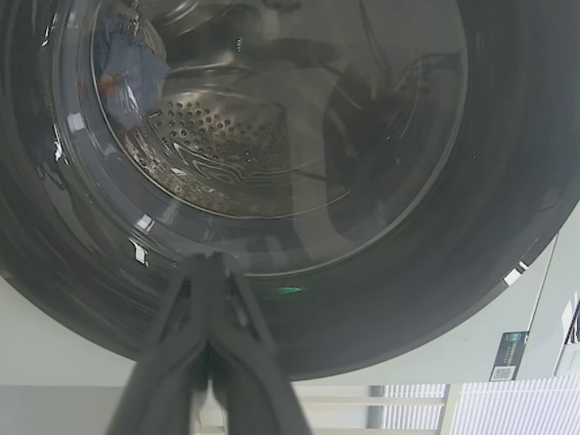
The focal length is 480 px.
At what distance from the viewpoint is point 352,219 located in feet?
1.29

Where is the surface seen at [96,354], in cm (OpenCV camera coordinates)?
(-18.6, 13.3, 44.8)

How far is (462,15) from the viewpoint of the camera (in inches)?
12.53

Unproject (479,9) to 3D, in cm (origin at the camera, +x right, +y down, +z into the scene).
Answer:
(12.2, -13.5, 31.3)

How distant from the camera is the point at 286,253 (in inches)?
15.86

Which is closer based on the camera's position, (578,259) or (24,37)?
(24,37)

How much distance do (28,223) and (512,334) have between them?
1.370 feet

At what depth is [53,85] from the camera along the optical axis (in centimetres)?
31.8

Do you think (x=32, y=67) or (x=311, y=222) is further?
(x=311, y=222)

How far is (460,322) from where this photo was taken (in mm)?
401

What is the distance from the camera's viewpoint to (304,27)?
335 mm

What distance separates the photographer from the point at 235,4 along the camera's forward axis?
321 mm

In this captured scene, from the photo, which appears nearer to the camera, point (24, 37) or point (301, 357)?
point (24, 37)

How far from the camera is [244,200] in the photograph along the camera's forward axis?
402 mm

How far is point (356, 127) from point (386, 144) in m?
0.03

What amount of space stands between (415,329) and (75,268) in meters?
0.27

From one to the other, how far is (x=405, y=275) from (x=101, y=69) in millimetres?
281

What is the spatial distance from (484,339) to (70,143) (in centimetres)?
39.0

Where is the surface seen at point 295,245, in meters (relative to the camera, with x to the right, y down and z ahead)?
(0.004, 0.023, 0.402)

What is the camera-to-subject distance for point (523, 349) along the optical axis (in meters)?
0.47

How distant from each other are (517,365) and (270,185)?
28.8 centimetres
